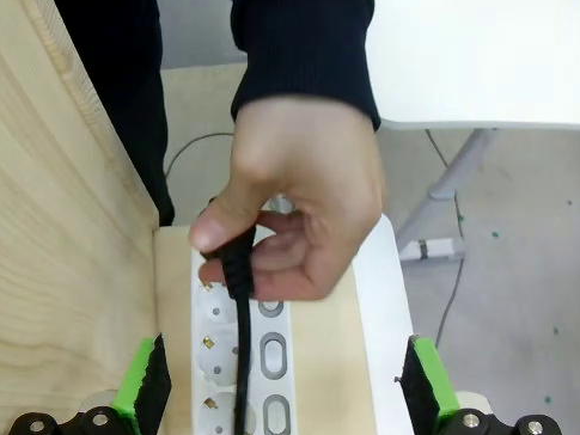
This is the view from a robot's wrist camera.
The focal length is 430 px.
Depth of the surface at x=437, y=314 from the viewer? 50.2 inches
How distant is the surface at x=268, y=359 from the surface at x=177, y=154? 49.0 inches
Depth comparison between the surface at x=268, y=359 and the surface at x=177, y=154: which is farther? the surface at x=177, y=154
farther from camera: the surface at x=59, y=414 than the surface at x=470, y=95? no
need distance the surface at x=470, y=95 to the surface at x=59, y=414 21.2 inches
